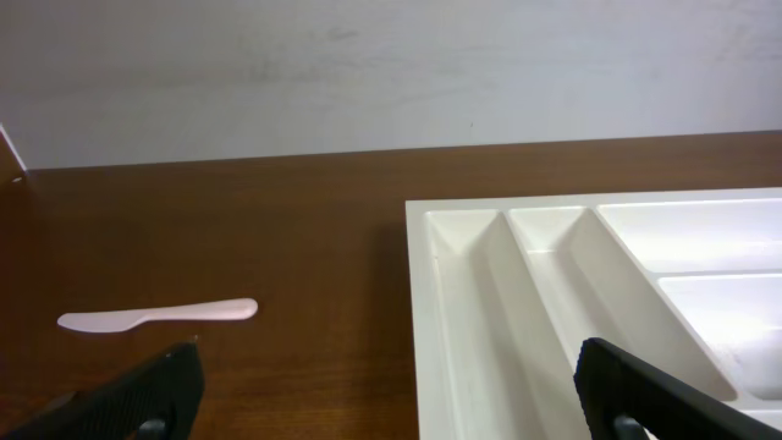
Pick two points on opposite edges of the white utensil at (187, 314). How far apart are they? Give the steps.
True size ≈ 16.9 cm
Endpoints: (61, 325), (256, 308)
Size in the image = √((256 - 61)² + (325 - 308)²) = 196 px
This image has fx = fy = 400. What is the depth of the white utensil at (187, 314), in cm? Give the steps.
Distance = focal length × true size / size in the image = 400 × 16.9 / 196 = 34.5 cm
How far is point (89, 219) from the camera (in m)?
0.484
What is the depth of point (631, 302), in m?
0.283
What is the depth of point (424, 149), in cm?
61.4
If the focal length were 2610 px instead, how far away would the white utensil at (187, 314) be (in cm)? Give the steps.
Distance = focal length × true size / size in the image = 2610 × 16.9 / 196 = 225.0 cm
